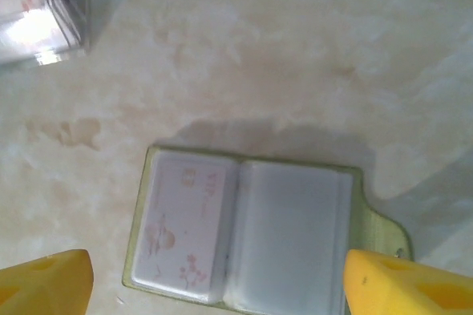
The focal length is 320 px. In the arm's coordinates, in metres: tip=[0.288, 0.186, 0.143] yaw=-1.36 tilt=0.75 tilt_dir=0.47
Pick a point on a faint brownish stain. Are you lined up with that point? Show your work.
Faint brownish stain: at (65, 131)
Where the gripper would land if lowered vertically: (260, 248)
Error right in the image ≈ -0.164 m
Error up in the image ≈ 0.094 m
Image right, in the arm's axes = (cos(yaw), sin(yaw)) = (cos(-1.36), sin(-1.36)) = (0.209, -0.978)
Image up, in the arm's axes = (-sin(yaw), cos(yaw)) = (0.978, 0.209)
Move = error right × image right + error up × image up = -0.164 × (0.209, -0.978) + 0.094 × (0.978, 0.209) = (0.058, 0.180) m
Goal = tip + move = (0.288, 0.186) + (0.058, 0.180) = (0.346, 0.366) m
Length of the move = √(0.058² + 0.180²) = 0.189 m
Lined up (within 0.02 m)? 0.189 ≥ 0.02, so no
